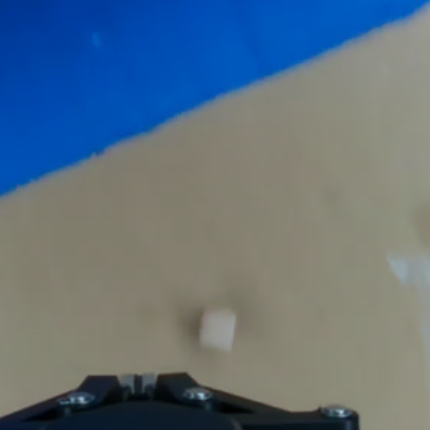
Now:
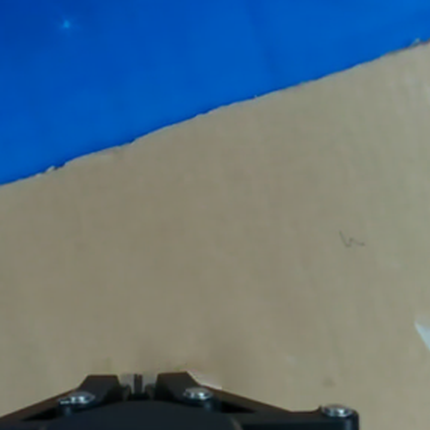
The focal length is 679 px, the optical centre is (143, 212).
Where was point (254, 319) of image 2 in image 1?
[258, 260]
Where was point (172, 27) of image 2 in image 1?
[179, 33]
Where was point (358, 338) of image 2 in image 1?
[343, 271]
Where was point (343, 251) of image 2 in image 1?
[326, 200]
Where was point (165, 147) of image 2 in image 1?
[178, 126]
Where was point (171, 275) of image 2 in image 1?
[189, 228]
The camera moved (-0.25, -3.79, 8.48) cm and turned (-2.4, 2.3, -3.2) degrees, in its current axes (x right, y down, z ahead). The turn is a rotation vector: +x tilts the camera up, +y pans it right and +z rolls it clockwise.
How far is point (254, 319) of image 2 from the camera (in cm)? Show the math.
Match in image 1: (258, 260)
Lens distortion: small
With the camera's turn undone = (258, 260) rotated by (2.4, -2.3, 3.2) degrees = (228, 237)
Shift in y = 237 - 319 = -82 px
Pixels from centre = 237 - 212 = 25 px
Depth = (focal length × move down - pixels from centre × move ahead) / shift = (679 × (-3.79) - 25 × 8.48) / (-82) = (-2573.41 - 212) / (-82) = -2785.41 / (-82) = 34.0 cm
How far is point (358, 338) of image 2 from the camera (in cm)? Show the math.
Match in image 1: (343, 271)
Lens distortion: small
With the camera's turn undone = (343, 271) rotated by (2.4, -2.3, 3.2) degrees = (310, 252)
Shift in y = 252 - 338 = -86 px
Pixels from centre = 252 - 212 = 40 px
Depth = (focal length × move down - pixels from centre × move ahead) / shift = (679 × (-3.79) - 40 × 8.48) / (-86) = (-2573.41 - 339.2) / (-86) = -2912.61 / (-86) = 33.9 cm
